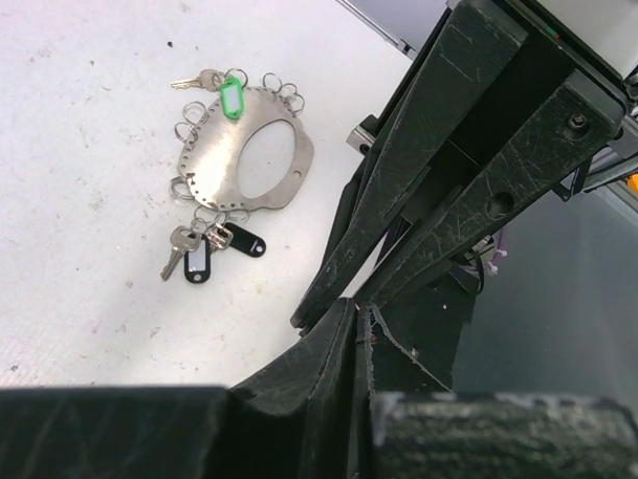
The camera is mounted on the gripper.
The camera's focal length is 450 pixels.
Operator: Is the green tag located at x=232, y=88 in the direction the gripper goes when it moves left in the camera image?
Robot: yes
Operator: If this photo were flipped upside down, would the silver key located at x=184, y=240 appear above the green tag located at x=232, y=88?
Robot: yes
